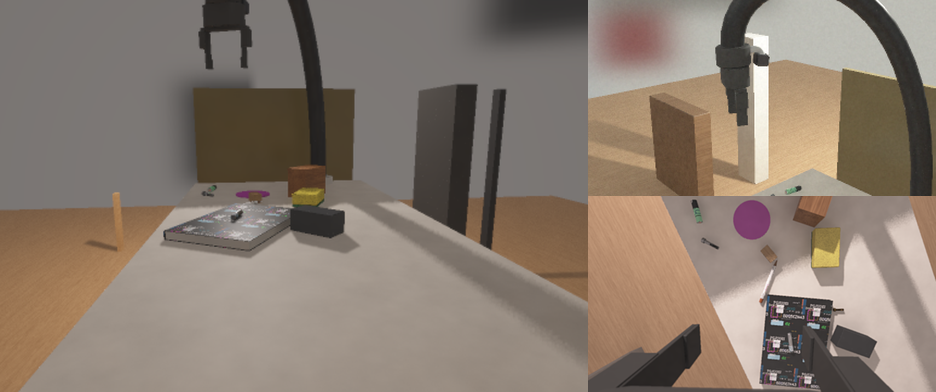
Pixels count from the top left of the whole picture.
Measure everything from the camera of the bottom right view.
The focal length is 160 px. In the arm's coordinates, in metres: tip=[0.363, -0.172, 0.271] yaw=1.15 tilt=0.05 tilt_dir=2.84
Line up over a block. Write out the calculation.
Block: pixel (768, 253)
Spot straight below the gripper: (762, 292)
Gap right in the image ~ 0.016 m
Gap up in the image ~ 0.094 m
Image right, in the arm's axes = (cos(yaw), sin(yaw)) = (cos(1.15), sin(1.15)) = (0.408, 0.913)
Image up, in the arm's axes = (-sin(yaw), cos(yaw)) = (-0.913, 0.408)
Move = gap right * image right + gap up * image up = 0.016 * (0.408, 0.913) + 0.094 * (-0.913, 0.408) = (-0.079, 0.053) m
Goal = tip + move = (0.363, -0.172) + (-0.079, 0.053) = (0.284, -0.119) m
Distance to move = sqrt((-0.079)**2 + 0.053**2) = 0.095 m
Lined up already (within 0.02 m)? 0.095 >= 0.02, so no
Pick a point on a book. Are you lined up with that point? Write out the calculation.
Book: pixel (776, 340)
Spot straight below the gripper: (762, 292)
Gap right in the image ~ 0.038 m
Gap up in the image ~ -0.116 m
Image right, in the arm's axes = (cos(yaw), sin(yaw)) = (cos(1.15), sin(1.15)) = (0.408, 0.913)
Image up, in the arm's axes = (-sin(yaw), cos(yaw)) = (-0.913, 0.408)
Move = gap right * image right + gap up * image up = 0.038 * (0.408, 0.913) + (-0.116) * (-0.913, 0.408) = (0.121, -0.013) m
Goal = tip + move = (0.363, -0.172) + (0.121, -0.013) = (0.484, -0.185) m
Distance to move = sqrt(0.121**2 + (-0.013)**2) = 0.122 m
Lined up (within 0.02 m)? 0.122 >= 0.02, so no
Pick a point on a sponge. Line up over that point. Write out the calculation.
Sponge: pixel (825, 247)
Spot straight below the gripper: (762, 292)
Gap right in the image ~ 0.143 m
Gap up in the image ~ 0.106 m
Image right, in the arm's axes = (cos(yaw), sin(yaw)) = (cos(1.15), sin(1.15)) = (0.408, 0.913)
Image up, in the arm's axes = (-sin(yaw), cos(yaw)) = (-0.913, 0.408)
Move = gap right * image right + gap up * image up = 0.143 * (0.408, 0.913) + 0.106 * (-0.913, 0.408) = (-0.038, 0.174) m
Goal = tip + move = (0.363, -0.172) + (-0.038, 0.174) = (0.325, 0.002) m
Distance to move = sqrt((-0.038)**2 + 0.174**2) = 0.178 m
Lined up already (within 0.02 m)? 0.178 >= 0.02, so no
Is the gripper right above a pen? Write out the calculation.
Pen: pixel (768, 282)
Spot straight below the gripper: (762, 292)
Gap right in the image ~ 0.015 m
Gap up in the image ~ 0.028 m
Image right, in the arm's axes = (cos(yaw), sin(yaw)) = (cos(1.15), sin(1.15)) = (0.408, 0.913)
Image up, in the arm's axes = (-sin(yaw), cos(yaw)) = (-0.913, 0.408)
Move = gap right * image right + gap up * image up = 0.015 * (0.408, 0.913) + 0.028 * (-0.913, 0.408) = (-0.019, 0.025) m
Goal = tip + move = (0.363, -0.172) + (-0.019, 0.025) = (0.344, -0.147) m
Distance to move = sqrt((-0.019)**2 + 0.025**2) = 0.031 m
Lined up (within 0.02 m)? 0.031 >= 0.02, so no
